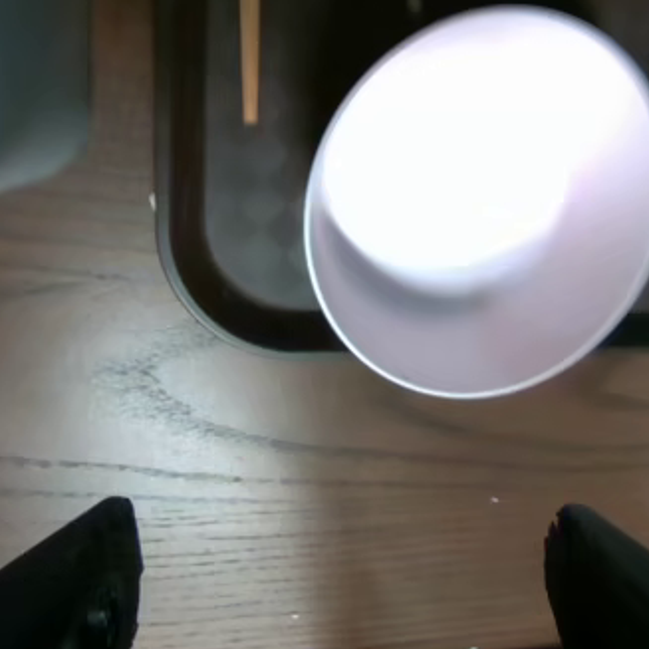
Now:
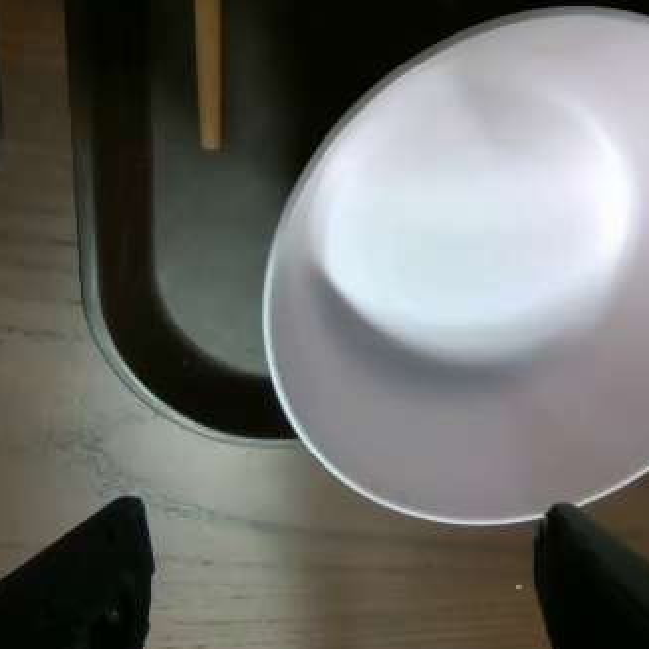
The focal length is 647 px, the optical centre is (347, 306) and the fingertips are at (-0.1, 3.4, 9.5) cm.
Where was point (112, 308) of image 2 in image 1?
[174, 246]
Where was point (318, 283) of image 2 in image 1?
[332, 231]
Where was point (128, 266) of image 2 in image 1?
[185, 215]
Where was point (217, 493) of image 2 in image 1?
[245, 414]
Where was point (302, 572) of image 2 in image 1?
[316, 488]
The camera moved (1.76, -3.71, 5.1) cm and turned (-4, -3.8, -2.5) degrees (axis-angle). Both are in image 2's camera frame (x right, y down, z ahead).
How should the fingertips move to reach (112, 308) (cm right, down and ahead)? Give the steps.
Match in image 1: (174, 246)
Lens distortion: small
Without the rotation = (174, 246) rotated by (4, 3.8, 2.5) degrees = (222, 195)
Disparity in y = 195 - 308 = -113 px
Pixels from centre = 195 - 306 = -111 px
Depth = (focal length * move down - pixels from centre * move ahead) / disparity = (647 * (-3.71) - (-111) * 5.1) / (-113) = (-2400.37 - (-566.1)) / (-113) = -1834.27 / (-113) = 16.2 cm
Right of the camera = (x - centre x) * depth / focal length = (112 - 347) * 16.2 / 647 = -5.9 cm
Down from the camera = (y - centre y) * depth / focal length = (308 - 306) * 16.2 / 647 = 0.1 cm
From the fingertips = (right, down, depth) - fingertips = (-5.9, 0.1, 16.2) - (-0.1, 3.4, 9.5) = (-5.8, -3.3, 6.7) cm
Between the fingers? no
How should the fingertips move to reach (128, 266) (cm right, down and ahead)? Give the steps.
Match in image 1: (185, 215)
Lens distortion: small
Without the rotation = (185, 215) rotated by (4, 3.8, 2.5) degrees = (233, 164)
Disparity in x = 233 - 128 = 105 px
Pixels from centre = 233 - 347 = -114 px
Depth = (focal length * move right - pixels from centre * move ahead) / disparity = (647 * 1.76 - (-114) * 5.1) / 105 = (1138.72 - (-581.4)) / 105 = 1720.12 / 105 = 16.4 cm
Right of the camera = (x - centre x) * depth / focal length = (128 - 347) * 16.4 / 647 = -5.6 cm
Down from the camera = (y - centre y) * depth / focal length = (266 - 306) * 16.4 / 647 = -1.0 cm
From the fingertips = (right, down, depth) - fingertips = (-5.6, -1.0, 16.4) - (-0.1, 3.4, 9.5) = (-5.5, -4.4, 6.9) cm
Between the fingers? no
